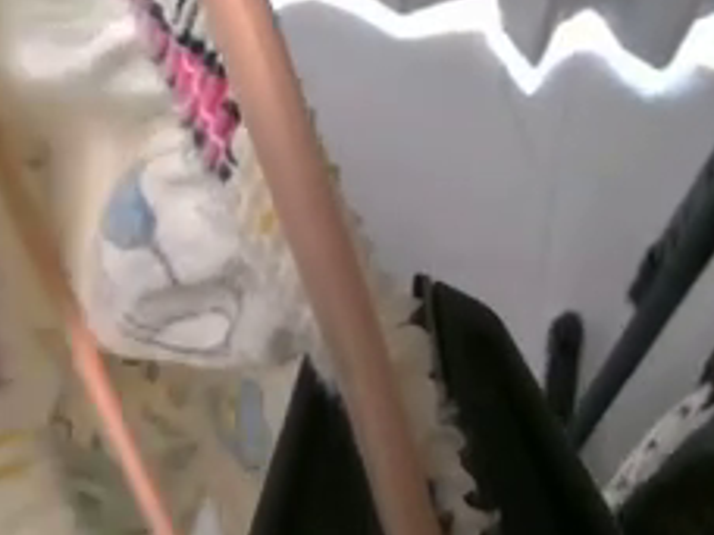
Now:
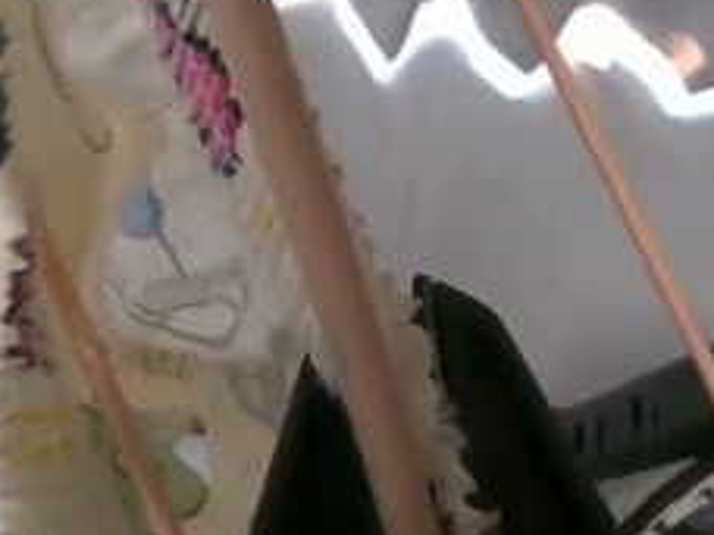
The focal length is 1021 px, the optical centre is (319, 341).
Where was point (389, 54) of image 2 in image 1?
[535, 72]
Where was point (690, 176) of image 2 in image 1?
out of view
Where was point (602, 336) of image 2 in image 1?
out of view
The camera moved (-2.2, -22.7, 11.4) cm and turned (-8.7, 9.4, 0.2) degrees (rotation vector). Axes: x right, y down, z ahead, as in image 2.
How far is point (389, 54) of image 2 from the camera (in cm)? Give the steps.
Same point in image 1: (535, 72)
Lens distortion: small
Corrected for the turn = (535, 72) rotated by (8.7, -9.4, -0.2) degrees = (370, -95)
Parallax in y = -95 - 54 = -149 px
Pixels from centre = -95 - 341 = -436 px
Depth = (focal length · move down - pixels from centre · move ahead) / parallax = (1021 · (-22.7) - (-436) · 11.4) / (-149) = (-23176.7 - (-4970.4)) / (-149) = -18206.3 / (-149) = 122.2 cm
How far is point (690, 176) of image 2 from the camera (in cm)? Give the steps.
Same point in image 1: out of view, so can't triangulate
Depth by eye ≈ 124.5 cm
